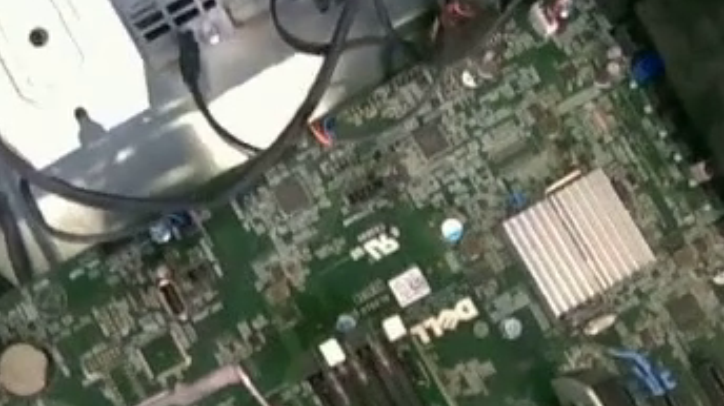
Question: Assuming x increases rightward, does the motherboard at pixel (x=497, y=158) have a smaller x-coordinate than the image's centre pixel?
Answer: no

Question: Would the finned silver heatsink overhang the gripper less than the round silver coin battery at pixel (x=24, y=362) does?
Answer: no

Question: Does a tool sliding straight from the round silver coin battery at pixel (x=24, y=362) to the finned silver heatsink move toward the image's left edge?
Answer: no

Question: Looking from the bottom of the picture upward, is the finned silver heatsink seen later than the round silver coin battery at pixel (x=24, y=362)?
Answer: yes

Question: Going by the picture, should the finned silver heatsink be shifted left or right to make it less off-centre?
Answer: left

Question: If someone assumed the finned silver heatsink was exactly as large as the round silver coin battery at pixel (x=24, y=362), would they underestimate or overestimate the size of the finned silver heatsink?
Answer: underestimate

